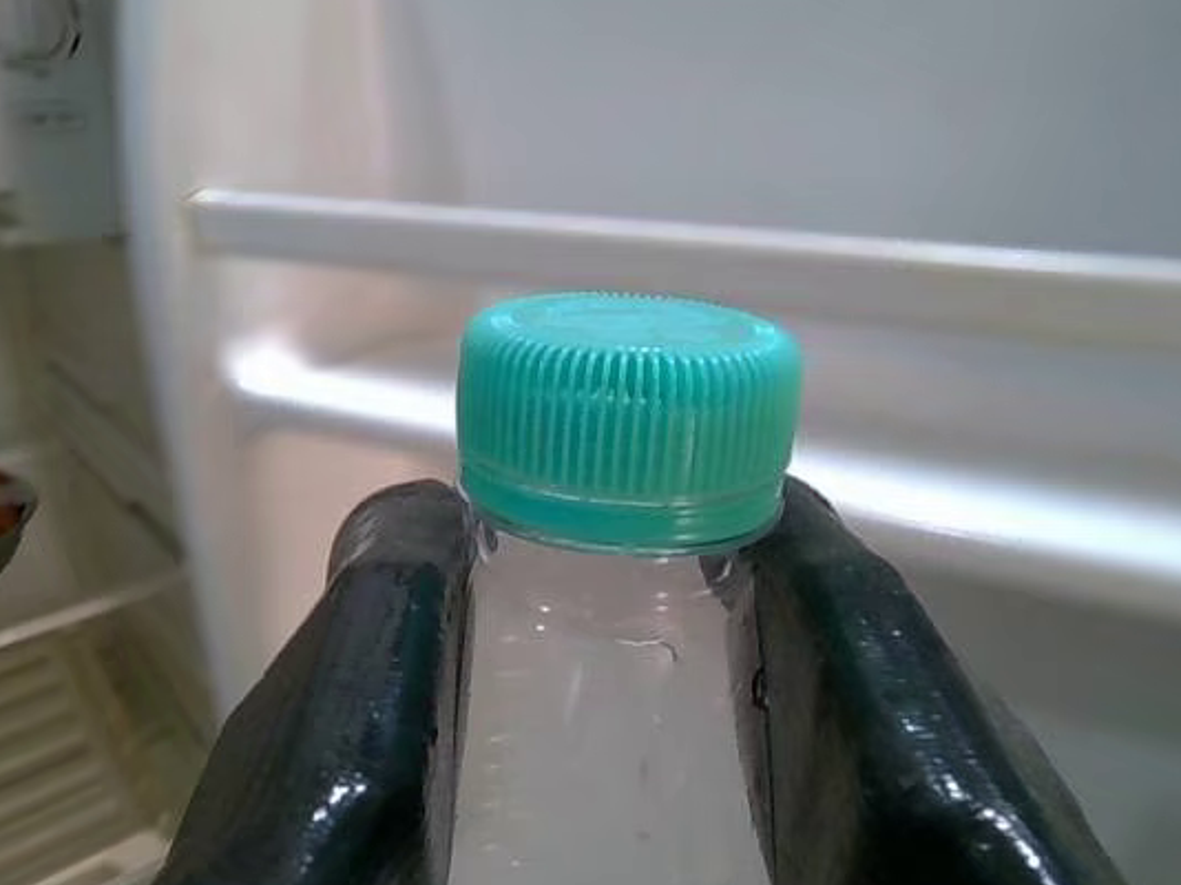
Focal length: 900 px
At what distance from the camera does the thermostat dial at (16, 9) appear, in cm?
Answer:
Roughly 33.8 cm from the viewpoint.
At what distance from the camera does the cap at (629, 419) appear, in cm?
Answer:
Roughly 7.0 cm from the viewpoint.
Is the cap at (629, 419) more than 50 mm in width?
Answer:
Nope
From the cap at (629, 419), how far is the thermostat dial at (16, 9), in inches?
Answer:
The distance is about 14.8 in.
